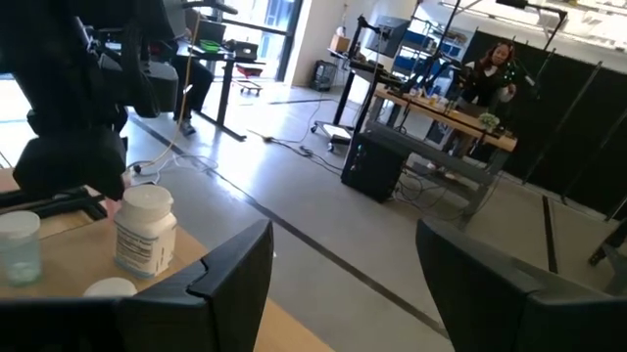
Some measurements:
Are my finger tips less than 500 millimetres off from the white bottle near <144, 218>?
A. Yes
B. No
Answer: A
